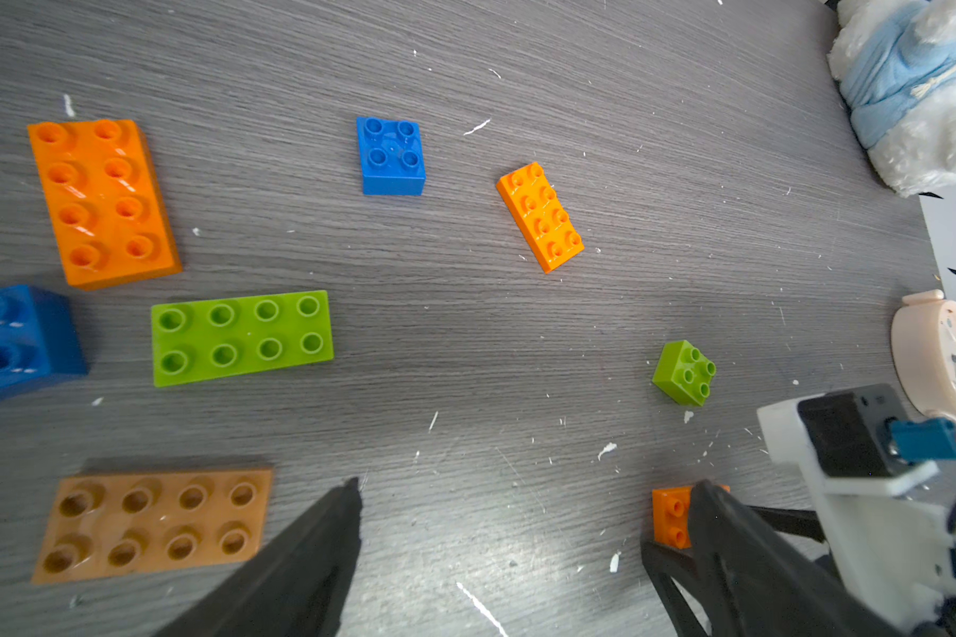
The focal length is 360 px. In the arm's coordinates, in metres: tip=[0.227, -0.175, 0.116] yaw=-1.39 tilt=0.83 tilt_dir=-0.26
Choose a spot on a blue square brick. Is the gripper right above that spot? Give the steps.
Blue square brick: at (387, 140)
Spot straight below the gripper: (436, 461)
Offset right in the picture ≈ -0.039 m
Offset up in the picture ≈ 0.153 m
Picture right, in the arm's axes = (cos(yaw), sin(yaw)) = (cos(-1.39), sin(-1.39)) = (0.180, -0.984)
Picture up, in the arm's axes = (-sin(yaw), cos(yaw)) = (0.984, 0.180)
Move = offset right × picture right + offset up × picture up = -0.039 × (0.180, -0.984) + 0.153 × (0.984, 0.180) = (0.144, 0.066) m
New position = tip + move = (0.227, -0.175) + (0.144, 0.066) = (0.371, -0.109) m
Length of the move = √(0.144² + 0.066²) = 0.158 m
Lined up (within 0.02 m)? 0.158 ≥ 0.02, so no
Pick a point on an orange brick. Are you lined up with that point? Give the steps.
Orange brick: at (529, 195)
Spot straight below the gripper: (436, 461)
Offset right in the picture ≈ 0.048 m
Offset up in the picture ≈ 0.148 m
Picture right, in the arm's axes = (cos(yaw), sin(yaw)) = (cos(-1.39), sin(-1.39)) = (0.180, -0.984)
Picture up, in the arm's axes = (-sin(yaw), cos(yaw)) = (0.984, 0.180)
Move = offset right × picture right + offset up × picture up = 0.048 × (0.180, -0.984) + 0.148 × (0.984, 0.180) = (0.154, -0.021) m
New position = tip + move = (0.227, -0.175) + (0.154, -0.021) = (0.381, -0.196) m
Length of the move = √(0.154² + (-0.021)²) = 0.155 m
Lined up (within 0.02 m)? 0.155 ≥ 0.02, so no
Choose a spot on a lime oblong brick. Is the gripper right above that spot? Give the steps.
Lime oblong brick: at (246, 335)
Spot straight below the gripper: (436, 461)
Offset right in the picture ≈ -0.088 m
Offset up in the picture ≈ 0.054 m
Picture right, in the arm's axes = (cos(yaw), sin(yaw)) = (cos(-1.39), sin(-1.39)) = (0.180, -0.984)
Picture up, in the arm's axes = (-sin(yaw), cos(yaw)) = (0.984, 0.180)
Move = offset right × picture right + offset up × picture up = -0.088 × (0.180, -0.984) + 0.054 × (0.984, 0.180) = (0.037, 0.096) m
New position = tip + move = (0.227, -0.175) + (0.037, 0.096) = (0.264, -0.079) m
Length of the move = √(0.037² + 0.096²) = 0.103 m
Lined up (within 0.02 m)? 0.103 ≥ 0.02, so no
